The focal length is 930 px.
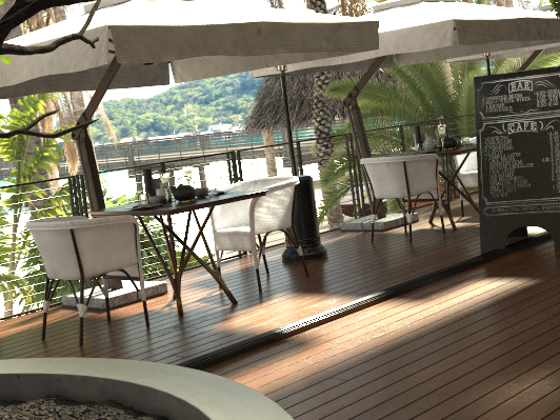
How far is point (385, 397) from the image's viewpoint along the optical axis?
4.16 m

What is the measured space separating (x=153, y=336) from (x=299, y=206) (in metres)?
2.46

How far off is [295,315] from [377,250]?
2.34 m

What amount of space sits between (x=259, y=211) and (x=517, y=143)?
213cm

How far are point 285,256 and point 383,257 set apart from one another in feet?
2.86

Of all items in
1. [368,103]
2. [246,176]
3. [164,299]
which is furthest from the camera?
[246,176]

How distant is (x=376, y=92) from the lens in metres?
15.9

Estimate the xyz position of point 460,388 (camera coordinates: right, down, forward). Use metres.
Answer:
(0.79, 0.77, 4.14)

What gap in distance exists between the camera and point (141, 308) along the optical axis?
22.5ft

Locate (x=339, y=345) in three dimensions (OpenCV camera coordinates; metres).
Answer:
(0.32, 0.73, 5.13)

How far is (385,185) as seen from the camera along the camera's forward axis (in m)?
8.46

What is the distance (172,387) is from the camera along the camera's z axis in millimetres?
1600

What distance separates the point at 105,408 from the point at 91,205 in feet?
19.2

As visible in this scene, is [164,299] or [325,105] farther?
[325,105]

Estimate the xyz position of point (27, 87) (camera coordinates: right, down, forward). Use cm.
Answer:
(-199, -96, 730)

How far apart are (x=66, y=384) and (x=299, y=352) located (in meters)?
3.39

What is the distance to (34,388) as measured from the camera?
1.82 m

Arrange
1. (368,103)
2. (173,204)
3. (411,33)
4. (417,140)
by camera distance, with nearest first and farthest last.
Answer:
(173,204)
(411,33)
(417,140)
(368,103)

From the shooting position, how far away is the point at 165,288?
734 centimetres

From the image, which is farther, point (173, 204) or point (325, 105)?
point (325, 105)

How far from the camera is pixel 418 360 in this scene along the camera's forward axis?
4.66 m

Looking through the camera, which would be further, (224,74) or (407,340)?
(224,74)

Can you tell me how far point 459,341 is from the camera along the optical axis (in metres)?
4.91
